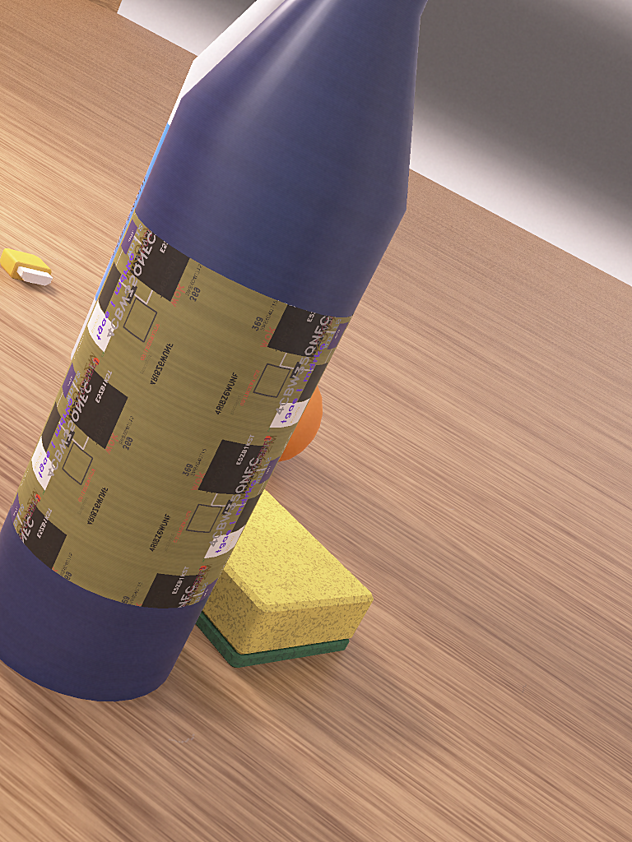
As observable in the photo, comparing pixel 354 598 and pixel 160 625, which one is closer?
pixel 160 625

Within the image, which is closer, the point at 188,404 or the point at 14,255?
the point at 188,404

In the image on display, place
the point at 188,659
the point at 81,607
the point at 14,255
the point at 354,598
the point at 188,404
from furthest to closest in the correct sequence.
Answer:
the point at 14,255 > the point at 354,598 > the point at 188,659 > the point at 81,607 > the point at 188,404

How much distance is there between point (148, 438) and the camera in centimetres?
29.1

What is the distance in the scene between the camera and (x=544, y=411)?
43.00 inches

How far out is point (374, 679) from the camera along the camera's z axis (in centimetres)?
41.9

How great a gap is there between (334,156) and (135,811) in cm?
19.9

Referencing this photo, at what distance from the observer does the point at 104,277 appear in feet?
1.87

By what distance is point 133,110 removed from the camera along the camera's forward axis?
1.83m

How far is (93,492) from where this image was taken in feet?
0.98

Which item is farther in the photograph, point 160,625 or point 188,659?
point 188,659

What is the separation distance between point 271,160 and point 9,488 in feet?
0.73

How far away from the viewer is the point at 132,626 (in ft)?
1.04

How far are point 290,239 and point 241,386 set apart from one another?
0.150ft

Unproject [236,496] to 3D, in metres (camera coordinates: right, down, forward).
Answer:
(-0.025, 0.024, 0.310)

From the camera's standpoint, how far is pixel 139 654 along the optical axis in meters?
0.32

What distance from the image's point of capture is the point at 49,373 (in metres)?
0.55

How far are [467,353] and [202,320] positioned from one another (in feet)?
3.07

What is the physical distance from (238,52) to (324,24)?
27 millimetres

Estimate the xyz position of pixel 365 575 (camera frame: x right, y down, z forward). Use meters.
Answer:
(0.026, 0.080, 0.506)

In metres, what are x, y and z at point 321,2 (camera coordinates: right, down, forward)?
(0.001, -0.116, 0.270)

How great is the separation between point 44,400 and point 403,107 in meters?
0.30

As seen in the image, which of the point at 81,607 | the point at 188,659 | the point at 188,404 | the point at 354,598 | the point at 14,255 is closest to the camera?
the point at 188,404
